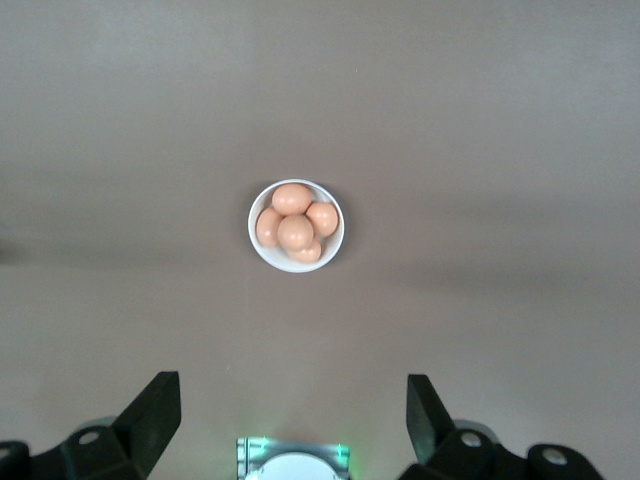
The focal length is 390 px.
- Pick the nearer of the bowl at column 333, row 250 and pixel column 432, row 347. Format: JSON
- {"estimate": "bowl at column 333, row 250"}
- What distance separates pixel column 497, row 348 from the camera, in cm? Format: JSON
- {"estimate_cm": 58.0}
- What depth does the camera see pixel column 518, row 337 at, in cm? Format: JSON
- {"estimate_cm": 57.2}
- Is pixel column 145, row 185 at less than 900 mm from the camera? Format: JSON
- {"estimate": true}
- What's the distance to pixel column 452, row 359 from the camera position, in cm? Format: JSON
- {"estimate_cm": 58.9}
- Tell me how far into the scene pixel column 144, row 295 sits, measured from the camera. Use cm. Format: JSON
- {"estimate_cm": 57.5}
